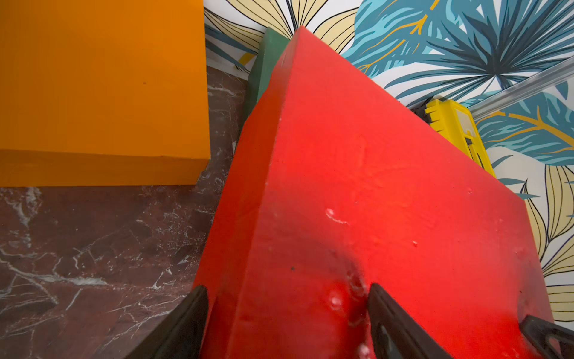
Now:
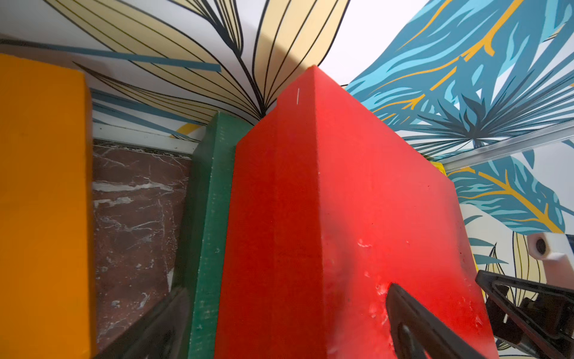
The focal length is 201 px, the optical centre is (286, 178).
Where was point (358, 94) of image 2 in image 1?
[368, 18]
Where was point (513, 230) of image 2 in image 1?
[545, 163]
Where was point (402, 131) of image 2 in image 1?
[416, 63]
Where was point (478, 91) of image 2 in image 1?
[478, 8]
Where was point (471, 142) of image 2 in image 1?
[495, 79]
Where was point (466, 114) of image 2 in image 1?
[476, 38]
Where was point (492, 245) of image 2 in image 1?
[523, 182]
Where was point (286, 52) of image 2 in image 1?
out of view
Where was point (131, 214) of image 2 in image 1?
[212, 102]
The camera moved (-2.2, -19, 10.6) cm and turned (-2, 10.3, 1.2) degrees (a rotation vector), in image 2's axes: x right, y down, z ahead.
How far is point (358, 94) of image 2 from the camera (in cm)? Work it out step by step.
In image 1: (368, 18)
Lens distortion: small, but non-square pixels can throw off triangulation
Depth by eye ≈ 28.9 cm
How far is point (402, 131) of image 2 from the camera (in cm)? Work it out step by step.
In image 1: (416, 63)
Lens distortion: small, but non-square pixels can throw off triangulation
Depth by eye ≈ 41.2 cm
